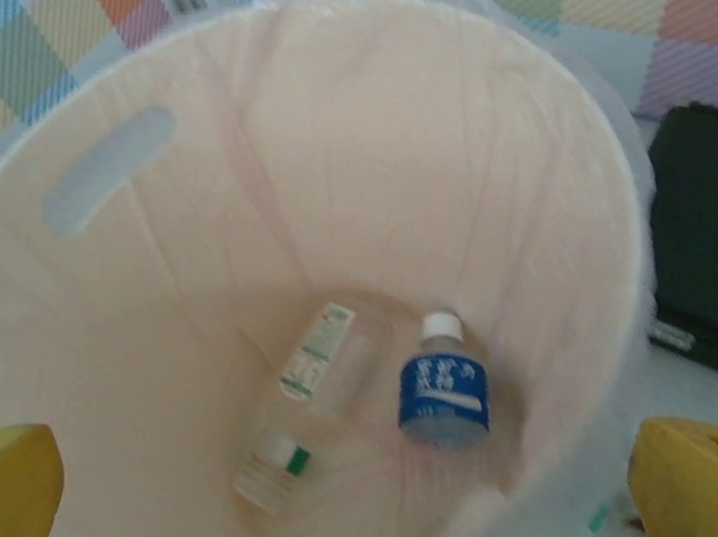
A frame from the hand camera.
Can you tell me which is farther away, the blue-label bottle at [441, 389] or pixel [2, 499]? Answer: the blue-label bottle at [441, 389]
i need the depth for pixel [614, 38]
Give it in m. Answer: 0.539 m
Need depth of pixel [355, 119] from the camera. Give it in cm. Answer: 32.2 cm
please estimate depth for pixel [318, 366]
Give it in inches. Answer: 18.3 in
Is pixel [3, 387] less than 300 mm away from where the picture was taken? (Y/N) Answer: Y
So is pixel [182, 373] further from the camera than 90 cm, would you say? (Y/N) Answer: N
